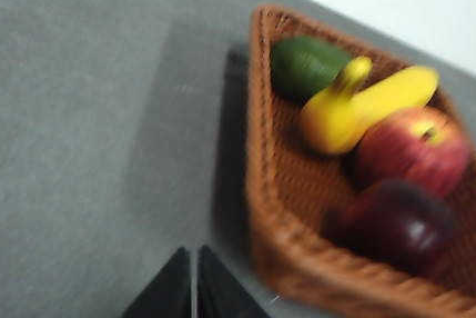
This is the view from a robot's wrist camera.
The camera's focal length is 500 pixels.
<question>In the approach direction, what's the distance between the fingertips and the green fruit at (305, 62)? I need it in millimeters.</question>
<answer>~313 millimeters</answer>
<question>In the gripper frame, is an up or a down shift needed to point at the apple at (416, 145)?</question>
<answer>down</answer>
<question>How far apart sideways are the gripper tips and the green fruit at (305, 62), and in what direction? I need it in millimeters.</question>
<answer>92 millimeters right</answer>
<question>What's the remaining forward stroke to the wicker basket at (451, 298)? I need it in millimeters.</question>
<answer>~101 millimeters</answer>
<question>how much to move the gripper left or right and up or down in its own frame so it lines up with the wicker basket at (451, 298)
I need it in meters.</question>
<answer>0.125 meters right / 0.089 meters down</answer>
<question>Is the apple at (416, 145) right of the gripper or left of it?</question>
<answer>right</answer>
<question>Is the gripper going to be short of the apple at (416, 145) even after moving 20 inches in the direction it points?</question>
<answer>no</answer>
